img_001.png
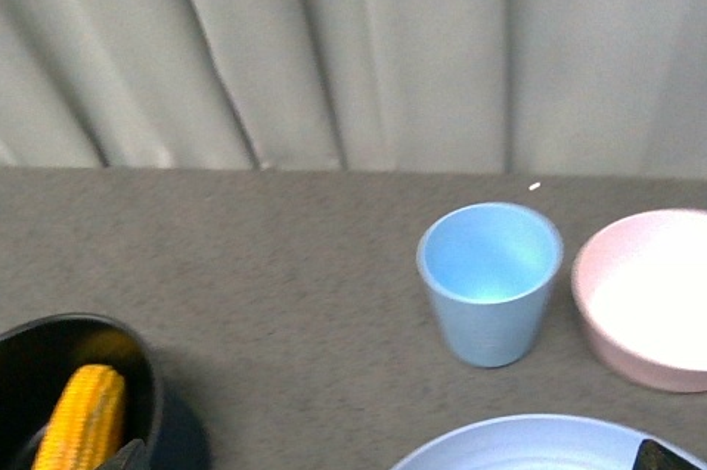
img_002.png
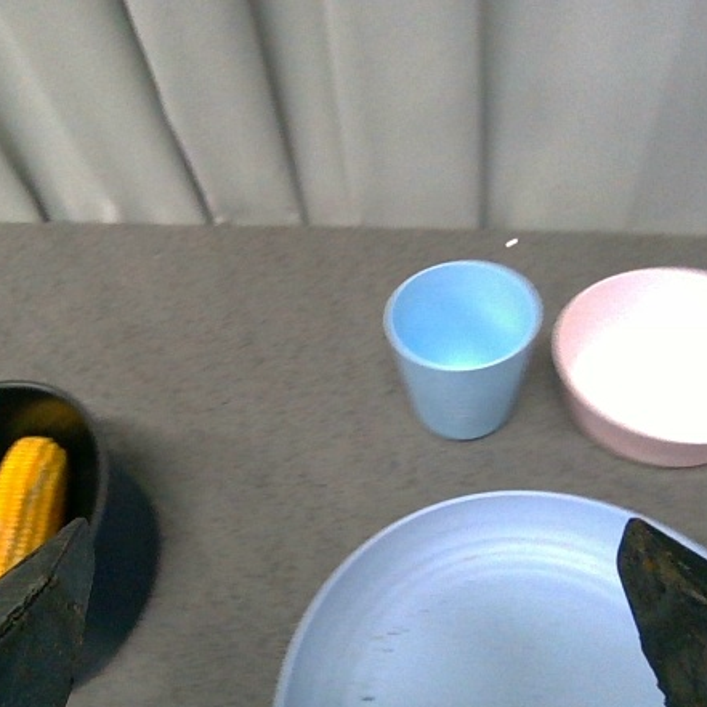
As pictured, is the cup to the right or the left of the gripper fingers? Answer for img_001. right
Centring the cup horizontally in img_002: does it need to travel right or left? left
